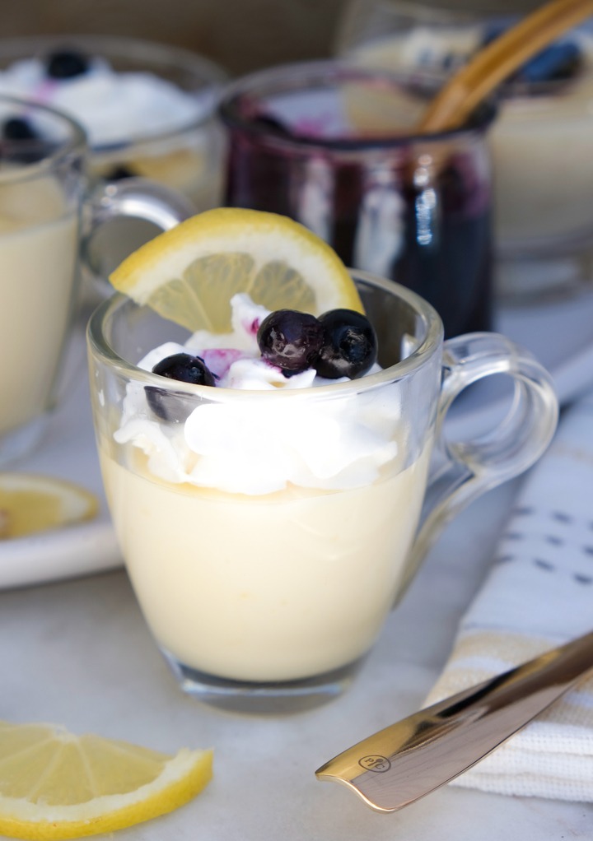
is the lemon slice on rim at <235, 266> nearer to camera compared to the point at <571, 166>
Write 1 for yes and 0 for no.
1
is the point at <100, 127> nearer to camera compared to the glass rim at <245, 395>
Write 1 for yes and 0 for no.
0
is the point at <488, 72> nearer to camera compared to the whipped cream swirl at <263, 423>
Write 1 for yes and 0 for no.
0
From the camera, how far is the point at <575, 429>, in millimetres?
About 424 millimetres.
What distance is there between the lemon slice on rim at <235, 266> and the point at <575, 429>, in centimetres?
About 12 centimetres.
